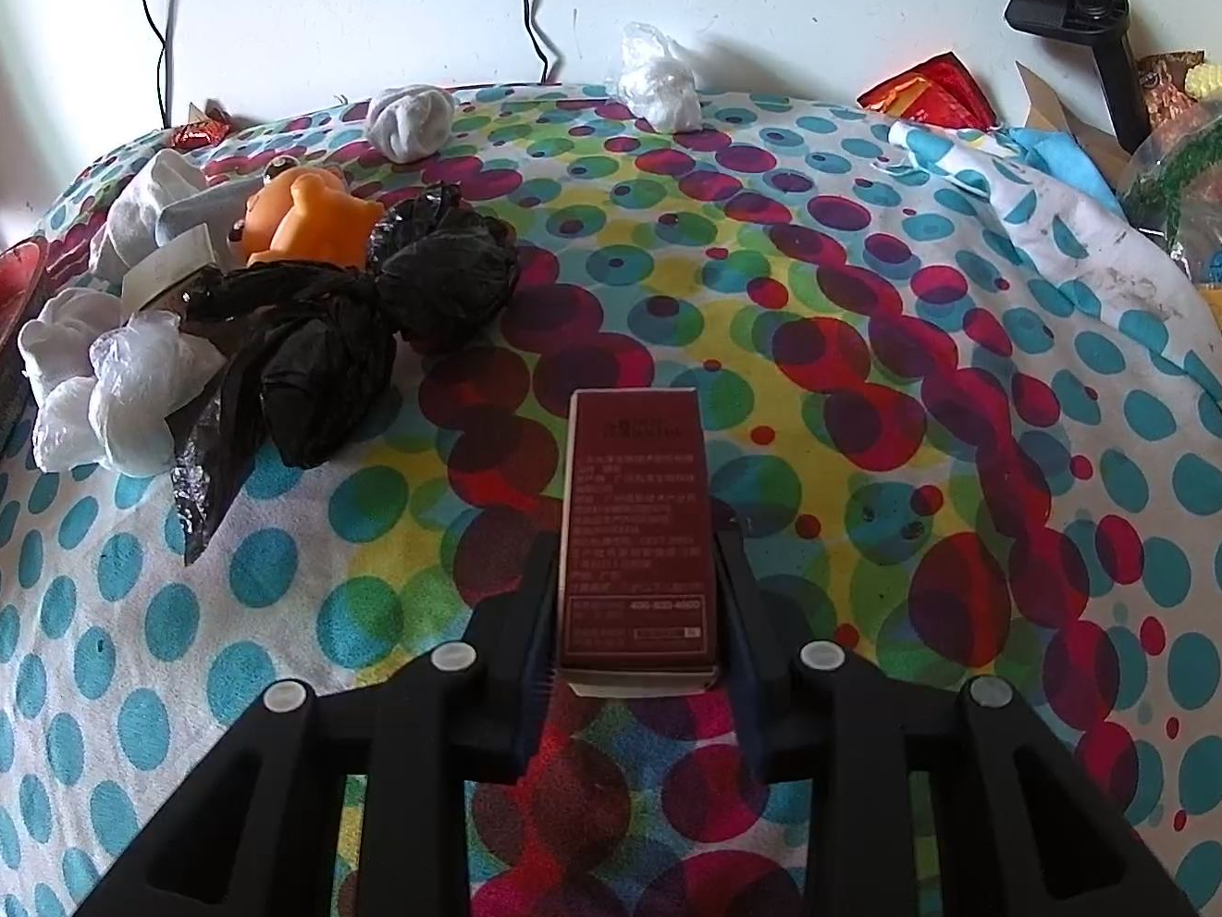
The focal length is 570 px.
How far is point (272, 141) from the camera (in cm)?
32.6
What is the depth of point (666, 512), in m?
0.10
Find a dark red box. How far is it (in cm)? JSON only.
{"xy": [638, 537], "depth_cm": 10.2}
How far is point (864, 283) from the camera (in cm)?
19.5
